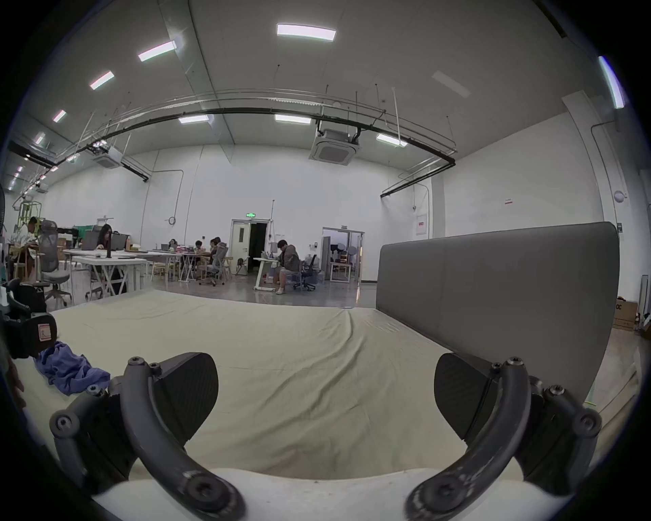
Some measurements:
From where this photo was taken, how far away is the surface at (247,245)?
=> approximately 676.5 cm
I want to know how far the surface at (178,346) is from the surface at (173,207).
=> approximately 809.9 cm
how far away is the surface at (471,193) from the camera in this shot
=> approximately 546.2 cm
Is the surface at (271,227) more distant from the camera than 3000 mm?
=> yes
